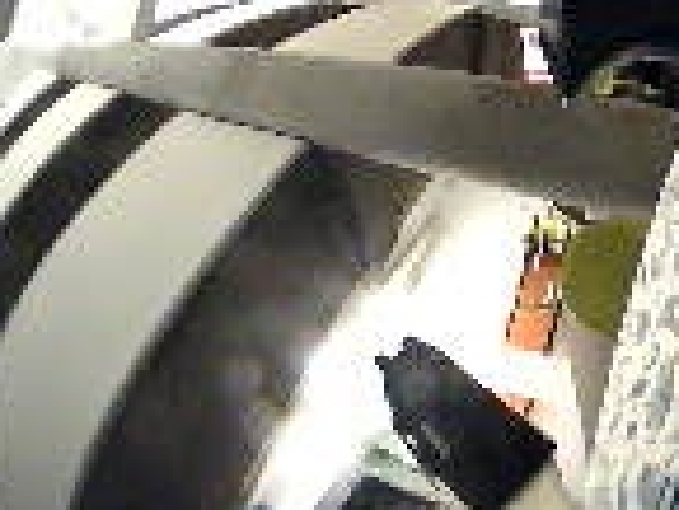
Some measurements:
Say how much deeper the point at 334,194 sits than the point at 395,133. (in m) Digits only.
0.78
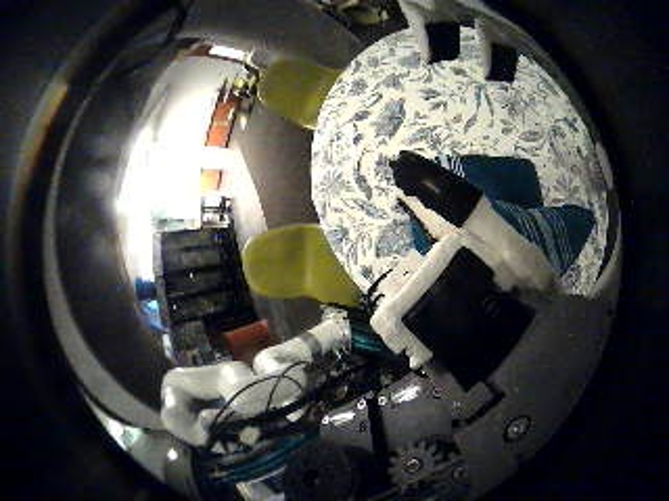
Say how much deeper the point at 381,355 sits than the point at 423,151. (in m) Digits only.
0.19
